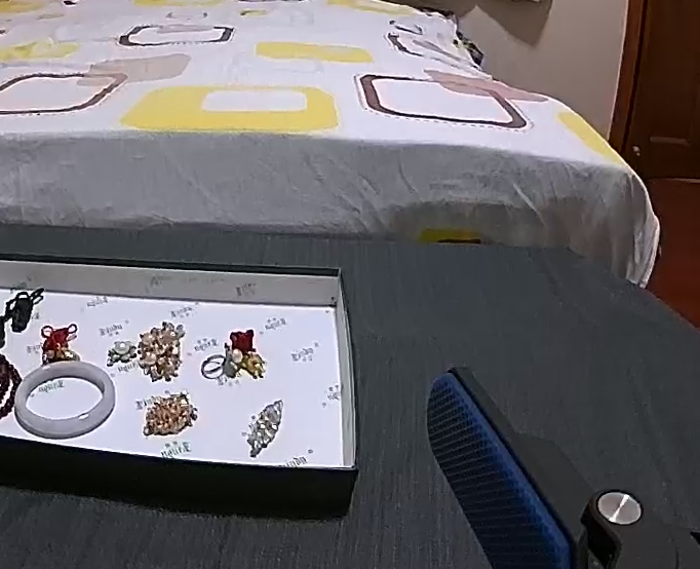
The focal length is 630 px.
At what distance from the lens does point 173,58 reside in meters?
1.012

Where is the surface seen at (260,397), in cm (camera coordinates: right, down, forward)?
(-5.9, 7.8, 42.5)

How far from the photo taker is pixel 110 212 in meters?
0.671

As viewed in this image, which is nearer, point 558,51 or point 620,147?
point 558,51

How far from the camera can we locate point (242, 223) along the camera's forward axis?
68.4 centimetres

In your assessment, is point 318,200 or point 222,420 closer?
point 222,420

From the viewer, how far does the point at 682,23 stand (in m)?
1.981

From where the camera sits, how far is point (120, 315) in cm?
48.3

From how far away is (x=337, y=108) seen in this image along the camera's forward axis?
0.767 m

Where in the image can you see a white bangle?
(63, 400)

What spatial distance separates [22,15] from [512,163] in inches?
58.01

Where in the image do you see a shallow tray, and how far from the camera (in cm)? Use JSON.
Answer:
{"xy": [153, 276], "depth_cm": 50.1}

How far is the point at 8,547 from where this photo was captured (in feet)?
0.952

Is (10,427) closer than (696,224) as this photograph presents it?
Yes

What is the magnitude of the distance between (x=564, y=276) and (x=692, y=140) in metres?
2.072

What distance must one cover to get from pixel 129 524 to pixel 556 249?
56.4cm

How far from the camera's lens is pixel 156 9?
1.511 m

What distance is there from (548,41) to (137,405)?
2050 millimetres

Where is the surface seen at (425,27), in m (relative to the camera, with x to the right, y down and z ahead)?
(0.221, -0.658, 1.559)
